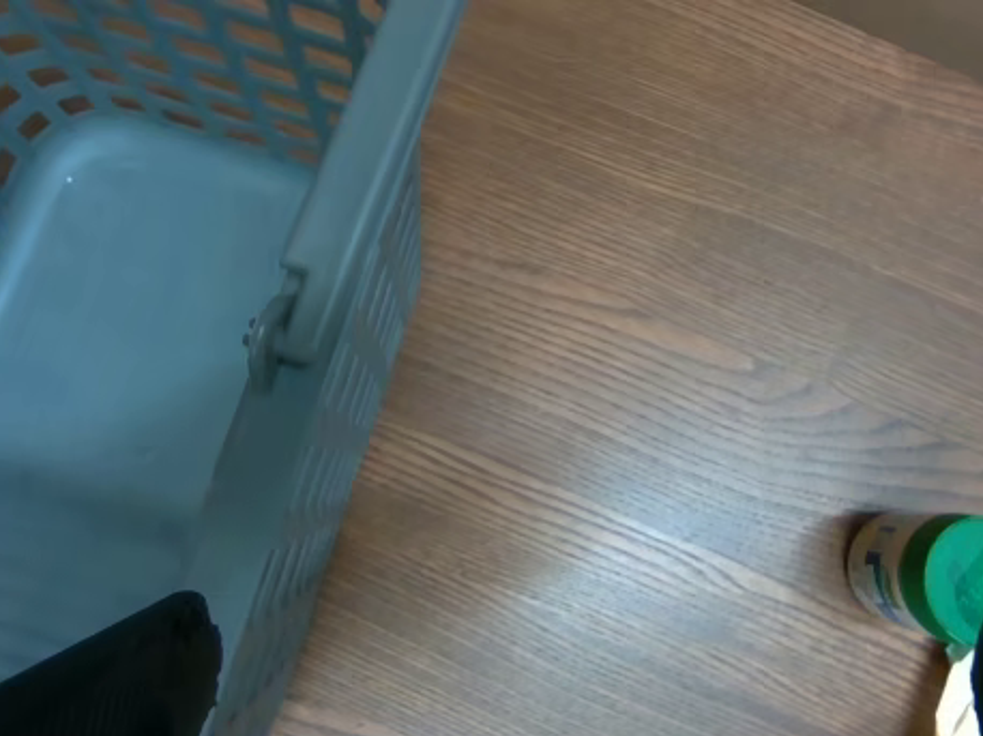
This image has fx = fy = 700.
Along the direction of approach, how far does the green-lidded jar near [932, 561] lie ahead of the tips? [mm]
It's 159mm.
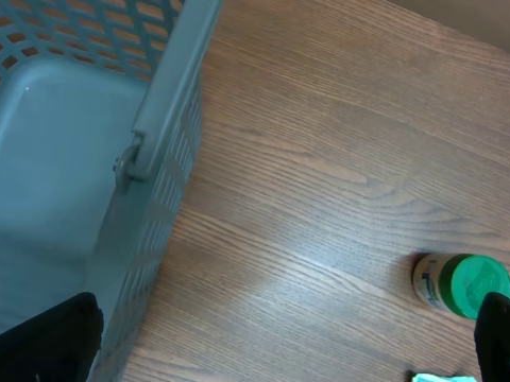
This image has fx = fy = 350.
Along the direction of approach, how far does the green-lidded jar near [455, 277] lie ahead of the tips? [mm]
It's 159mm.
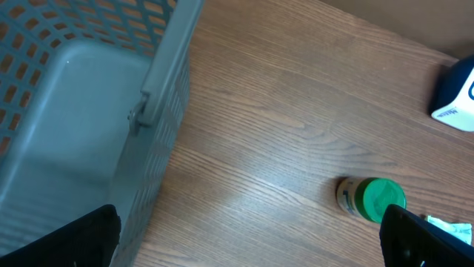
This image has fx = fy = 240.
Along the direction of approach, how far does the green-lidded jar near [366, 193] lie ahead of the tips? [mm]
It's 158mm.
